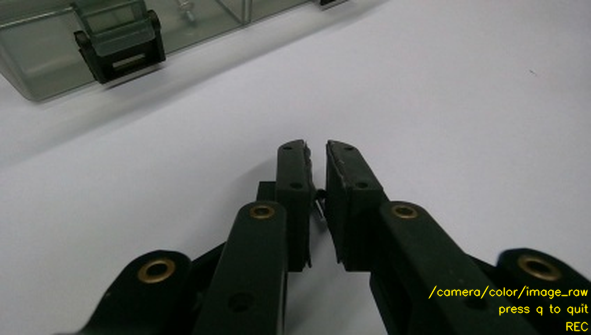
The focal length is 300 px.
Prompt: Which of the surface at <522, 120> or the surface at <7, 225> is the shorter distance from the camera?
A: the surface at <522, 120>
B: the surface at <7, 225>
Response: B

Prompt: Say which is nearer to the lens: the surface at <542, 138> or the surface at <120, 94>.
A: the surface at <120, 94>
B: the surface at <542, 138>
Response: A

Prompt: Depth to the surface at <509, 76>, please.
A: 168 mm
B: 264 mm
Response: A

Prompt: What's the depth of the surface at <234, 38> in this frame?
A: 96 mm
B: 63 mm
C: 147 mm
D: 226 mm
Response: C

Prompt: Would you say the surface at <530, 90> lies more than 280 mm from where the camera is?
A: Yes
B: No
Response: B

